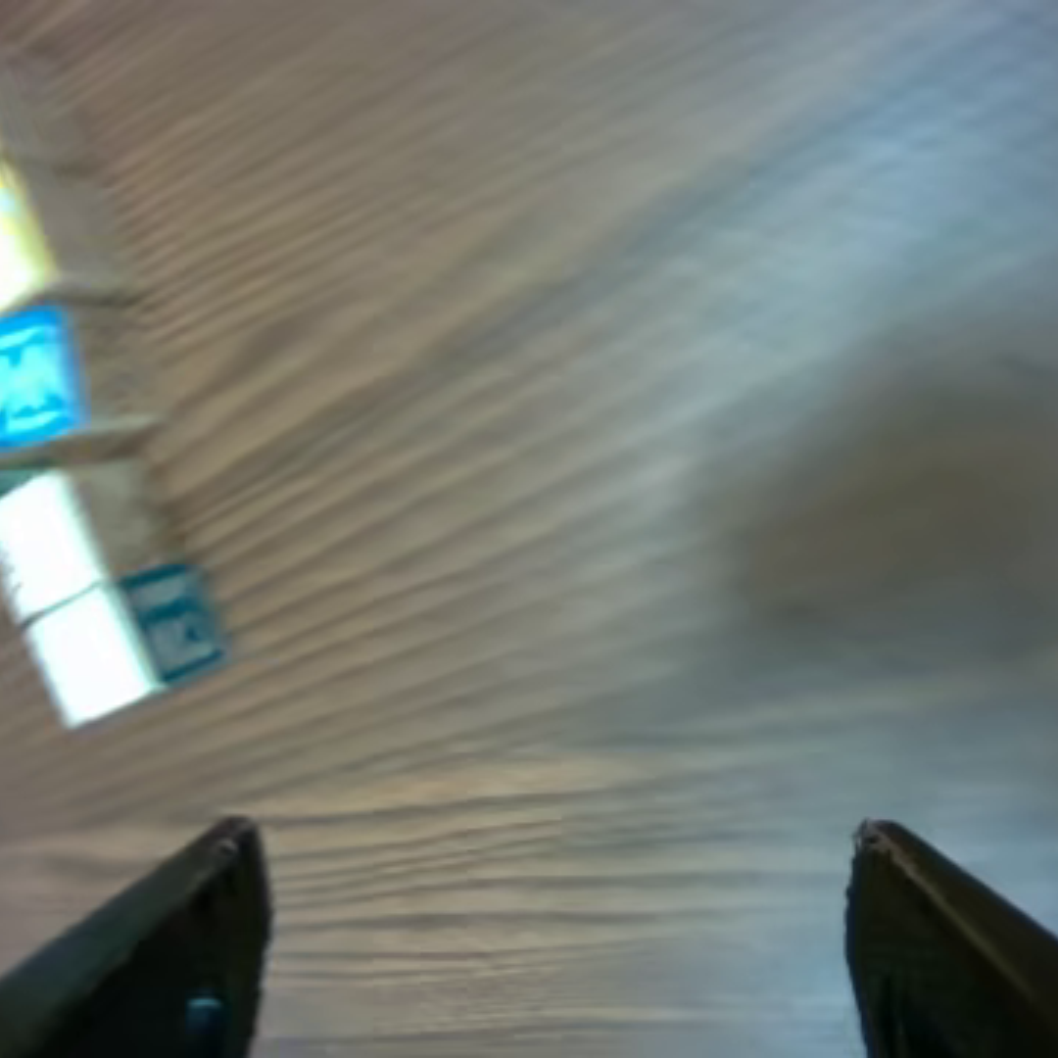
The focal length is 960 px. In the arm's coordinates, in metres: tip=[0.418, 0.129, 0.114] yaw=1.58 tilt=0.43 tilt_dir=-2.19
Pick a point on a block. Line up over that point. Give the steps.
Block: pixel (16, 239)
Spot straight below the gripper: (747, 592)
Offset right in the image ≈ -0.171 m
Offset up in the image ≈ 0.077 m
Image right, in the arm's axes = (cos(yaw), sin(yaw)) = (cos(1.58), sin(1.58)) = (-0.009, 1.000)
Image up, in the arm's axes = (-sin(yaw), cos(yaw)) = (-1.000, -0.009)
Move = offset right · image right + offset up · image up = -0.171 · (-0.009, 1.000) + 0.077 · (-1.000, -0.009) = (-0.075, -0.172) m
Target = tip + move = (0.418, 0.129) + (-0.075, -0.172) = (0.343, -0.043) m
Distance to move = √((-0.075)² + (-0.172)²) = 0.188 m
Lined up to begin with (within 0.02 m)? 0.188 ≥ 0.02, so no
